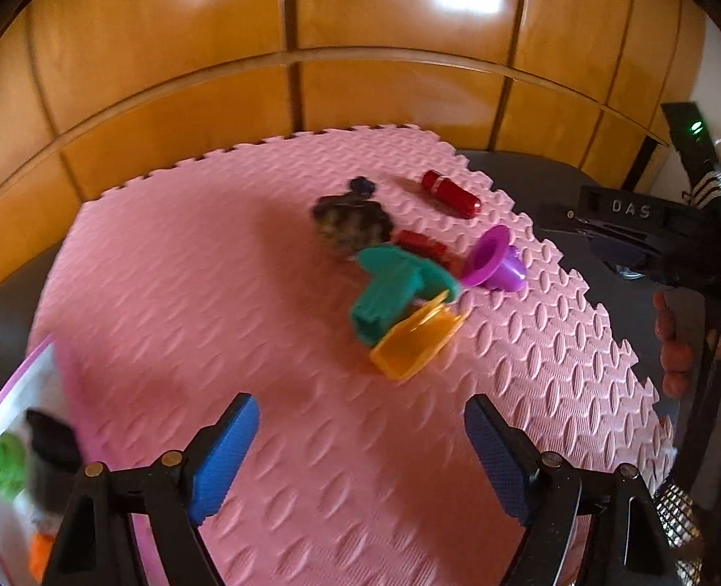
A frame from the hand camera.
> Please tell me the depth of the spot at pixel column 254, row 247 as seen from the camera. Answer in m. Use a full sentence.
The range from the camera to the spot at pixel column 254, row 247 is 0.253 m.
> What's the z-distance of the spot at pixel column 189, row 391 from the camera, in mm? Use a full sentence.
From the lens, the spot at pixel column 189, row 391 is about 169 mm away.
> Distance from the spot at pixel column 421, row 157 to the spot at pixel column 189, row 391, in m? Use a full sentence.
The distance separating the spot at pixel column 189, row 391 and the spot at pixel column 421, row 157 is roughly 0.378 m.
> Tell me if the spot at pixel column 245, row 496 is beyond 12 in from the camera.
No.
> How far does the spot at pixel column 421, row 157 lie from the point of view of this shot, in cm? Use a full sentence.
The spot at pixel column 421, row 157 lies at roughly 37.6 cm from the camera.
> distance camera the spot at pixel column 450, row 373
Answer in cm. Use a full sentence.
The spot at pixel column 450, row 373 is at a depth of 18.9 cm.
